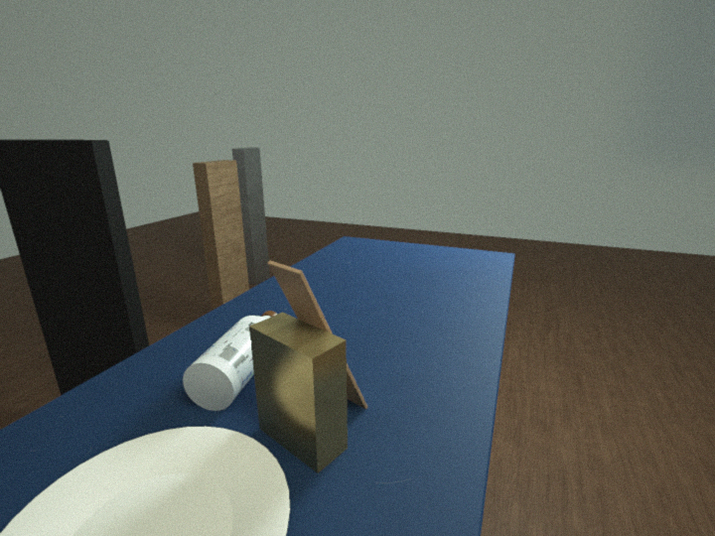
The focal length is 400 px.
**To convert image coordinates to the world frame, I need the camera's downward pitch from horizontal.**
19°

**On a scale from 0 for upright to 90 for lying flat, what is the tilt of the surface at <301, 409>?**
0°

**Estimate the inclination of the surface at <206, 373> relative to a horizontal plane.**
90°

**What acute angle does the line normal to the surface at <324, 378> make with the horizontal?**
0°

